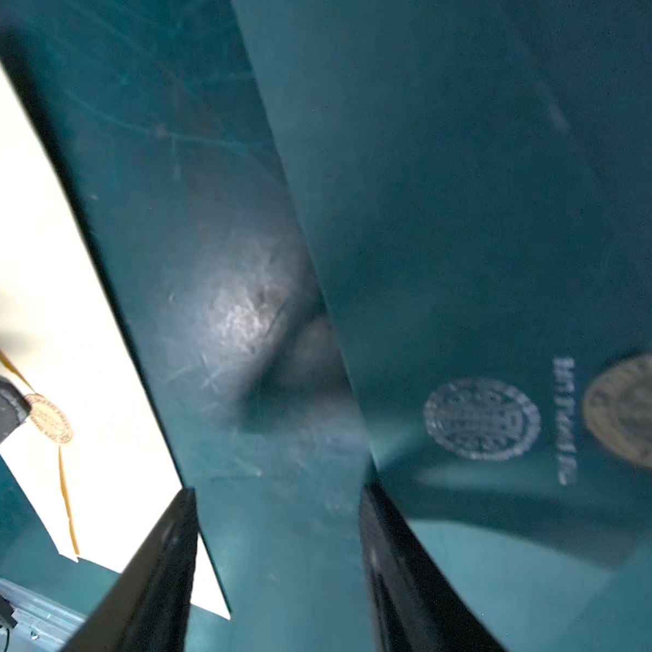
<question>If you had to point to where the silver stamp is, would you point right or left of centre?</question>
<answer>Right.</answer>
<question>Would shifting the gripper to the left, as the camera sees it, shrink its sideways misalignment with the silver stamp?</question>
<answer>No.</answer>
